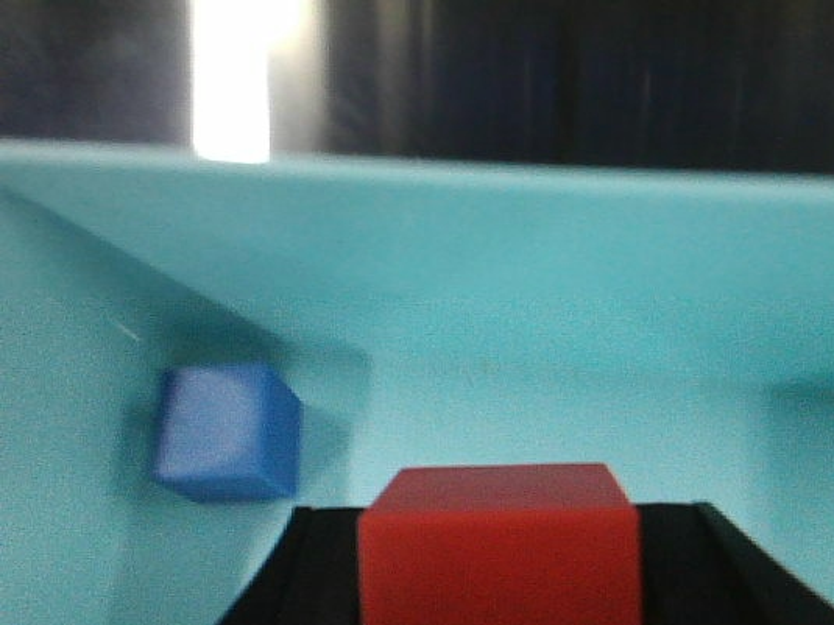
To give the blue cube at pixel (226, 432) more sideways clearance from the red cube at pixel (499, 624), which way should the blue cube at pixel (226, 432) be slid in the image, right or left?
left
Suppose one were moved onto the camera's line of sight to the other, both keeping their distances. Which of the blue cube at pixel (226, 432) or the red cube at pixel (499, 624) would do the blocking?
the red cube
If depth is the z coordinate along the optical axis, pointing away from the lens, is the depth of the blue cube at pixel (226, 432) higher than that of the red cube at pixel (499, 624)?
yes
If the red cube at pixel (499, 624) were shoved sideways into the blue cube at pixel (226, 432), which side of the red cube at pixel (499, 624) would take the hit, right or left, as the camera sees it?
left
